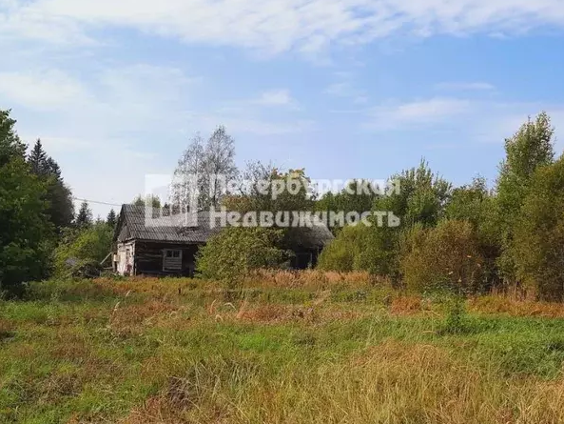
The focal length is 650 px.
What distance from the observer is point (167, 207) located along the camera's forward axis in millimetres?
47543

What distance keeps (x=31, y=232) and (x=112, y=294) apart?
3.59 m

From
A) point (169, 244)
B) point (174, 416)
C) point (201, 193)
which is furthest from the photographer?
point (201, 193)

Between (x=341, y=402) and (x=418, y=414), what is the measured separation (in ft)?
1.87

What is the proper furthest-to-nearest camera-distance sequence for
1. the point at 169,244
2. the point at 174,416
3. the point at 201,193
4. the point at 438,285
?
the point at 201,193 → the point at 169,244 → the point at 438,285 → the point at 174,416

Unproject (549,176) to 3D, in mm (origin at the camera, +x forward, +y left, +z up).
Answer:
(16994, -6966, 918)

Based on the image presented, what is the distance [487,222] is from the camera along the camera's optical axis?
20.0 meters

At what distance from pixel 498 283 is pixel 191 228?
20933 mm

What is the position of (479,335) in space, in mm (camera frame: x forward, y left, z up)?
(9354, -2830, -1770)

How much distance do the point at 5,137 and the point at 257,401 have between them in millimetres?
17322

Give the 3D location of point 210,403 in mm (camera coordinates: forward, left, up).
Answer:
(5422, 596, -1593)

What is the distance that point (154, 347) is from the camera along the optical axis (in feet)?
29.8

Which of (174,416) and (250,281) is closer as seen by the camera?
(174,416)

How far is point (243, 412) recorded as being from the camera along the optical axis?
4.77 m

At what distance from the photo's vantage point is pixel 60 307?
14.5 meters

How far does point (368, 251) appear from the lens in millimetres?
24138

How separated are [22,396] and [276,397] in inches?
119

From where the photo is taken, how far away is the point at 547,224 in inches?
669

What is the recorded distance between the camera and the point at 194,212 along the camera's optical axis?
129 feet

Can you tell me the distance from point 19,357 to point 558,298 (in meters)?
13.8

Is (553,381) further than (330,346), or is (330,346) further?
(330,346)

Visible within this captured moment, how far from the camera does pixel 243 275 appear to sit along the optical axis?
23.5 m
